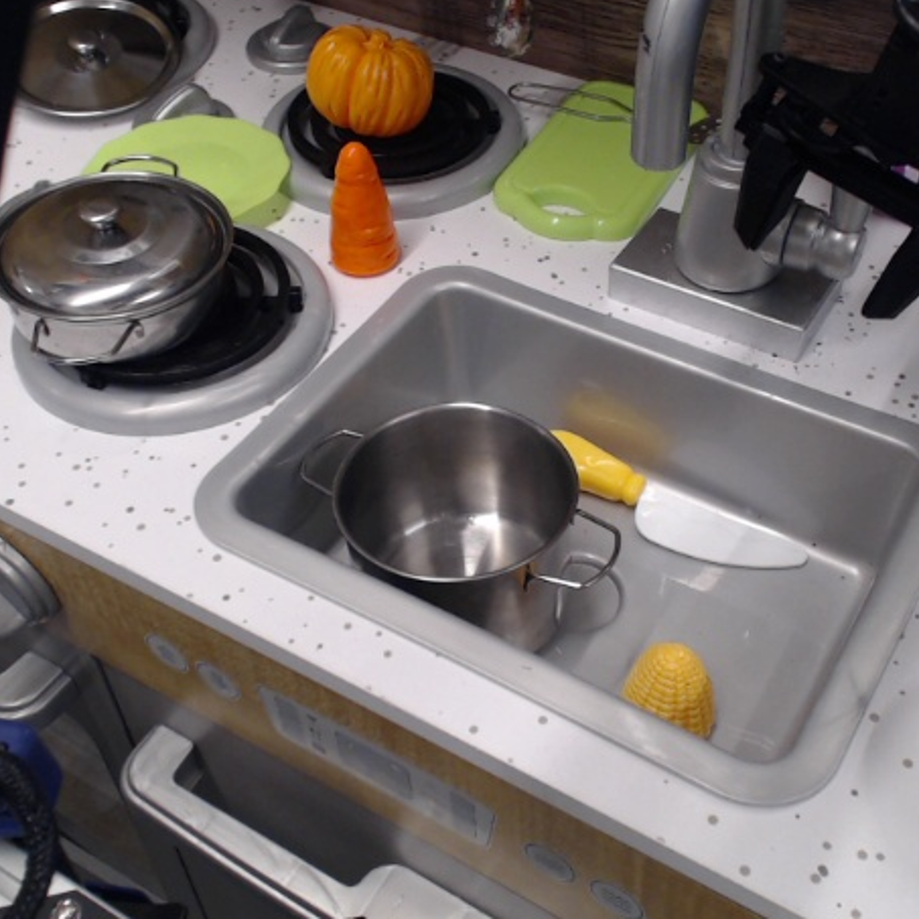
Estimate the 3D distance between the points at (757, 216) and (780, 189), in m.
0.012
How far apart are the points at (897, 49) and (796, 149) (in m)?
0.052
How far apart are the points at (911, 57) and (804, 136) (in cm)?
5.5
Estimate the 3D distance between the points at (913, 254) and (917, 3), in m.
0.087
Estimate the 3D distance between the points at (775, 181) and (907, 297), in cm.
6.2
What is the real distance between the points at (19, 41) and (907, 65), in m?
0.312
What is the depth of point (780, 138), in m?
0.424
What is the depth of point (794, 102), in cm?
42.8
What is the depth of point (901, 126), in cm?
39.9
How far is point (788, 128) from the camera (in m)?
0.425
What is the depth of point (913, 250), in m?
0.422
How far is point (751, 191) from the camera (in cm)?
44.5
